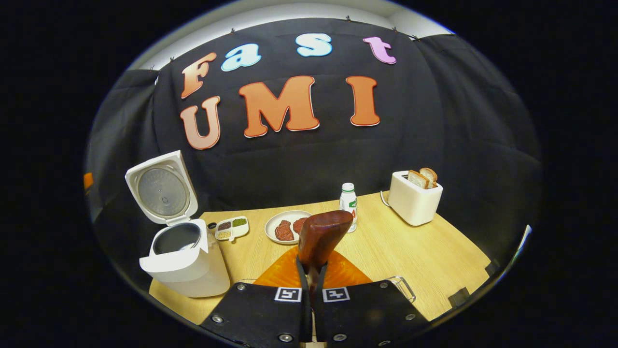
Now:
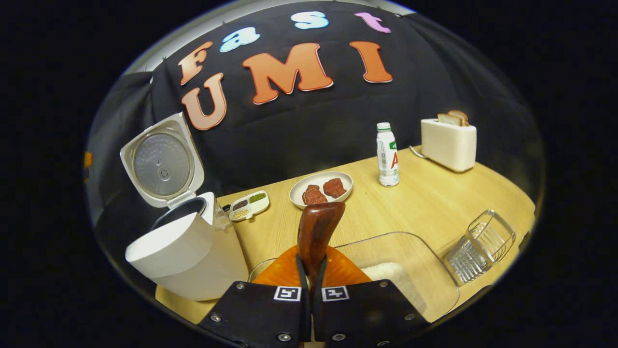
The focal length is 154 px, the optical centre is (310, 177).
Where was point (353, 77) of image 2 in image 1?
[340, 118]
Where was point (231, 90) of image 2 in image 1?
[225, 117]
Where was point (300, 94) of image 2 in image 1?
[287, 132]
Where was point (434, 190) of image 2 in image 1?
[383, 241]
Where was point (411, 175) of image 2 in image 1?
[369, 224]
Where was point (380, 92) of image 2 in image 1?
[363, 136]
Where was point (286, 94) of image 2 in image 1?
[274, 131]
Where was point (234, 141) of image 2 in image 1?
[224, 166]
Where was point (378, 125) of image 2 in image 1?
[344, 186]
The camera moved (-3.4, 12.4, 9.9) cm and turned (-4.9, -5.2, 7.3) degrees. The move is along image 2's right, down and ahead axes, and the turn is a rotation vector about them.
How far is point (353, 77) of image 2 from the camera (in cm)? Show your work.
Match in image 1: (340, 118)
Lens distortion: too large to triangulate
Depth by eye ≈ 53.0 cm
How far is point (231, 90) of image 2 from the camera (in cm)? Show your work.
Match in image 1: (225, 117)
Lens distortion: too large to triangulate
Depth by eye ≈ 54.1 cm
